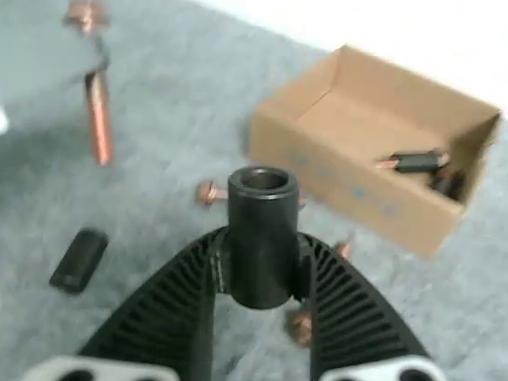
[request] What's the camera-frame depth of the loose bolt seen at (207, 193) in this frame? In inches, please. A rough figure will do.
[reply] about 11 inches
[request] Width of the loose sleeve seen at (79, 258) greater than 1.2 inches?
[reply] no
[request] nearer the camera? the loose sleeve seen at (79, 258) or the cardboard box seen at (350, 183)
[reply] the loose sleeve
